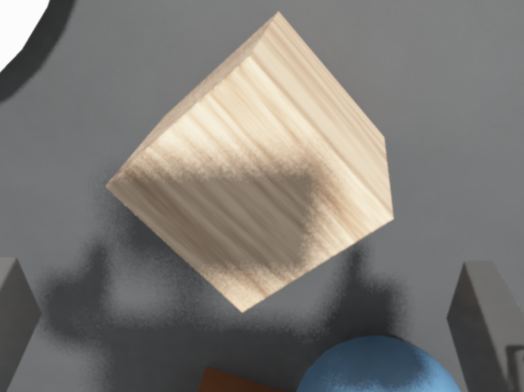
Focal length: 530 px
Q: Report the point-to-point distance between the cube located at column 260, row 170 and pixel column 337, row 131.
(A) 1.0 inches (B) 0.5 inches
A: (A)
Q: Report the point-to-point distance between pixel column 288, row 164 and pixel column 407, row 36.
(A) 1.6 inches (B) 2.7 inches
A: (B)
Q: Report the point-to-point distance between pixel column 266, row 329 and pixel column 394, row 122.
(A) 4.5 inches (B) 7.2 inches
A: (A)
